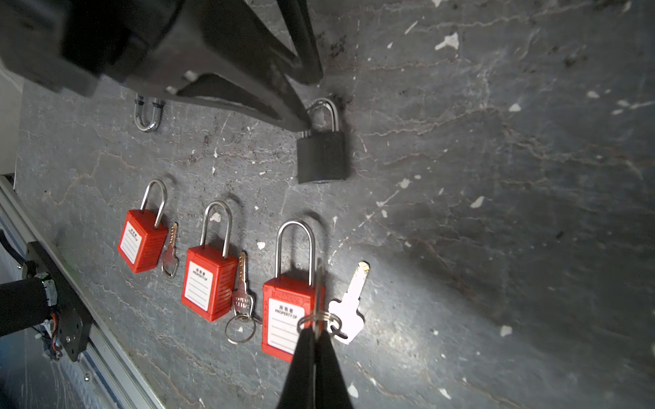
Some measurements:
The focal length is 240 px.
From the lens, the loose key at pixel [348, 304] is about 16 centimeters away.
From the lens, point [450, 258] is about 13 centimeters away.
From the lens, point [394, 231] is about 14 centimeters away.
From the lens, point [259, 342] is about 19 centimeters away.
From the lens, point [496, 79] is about 12 centimeters away.
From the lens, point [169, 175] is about 22 centimeters away.
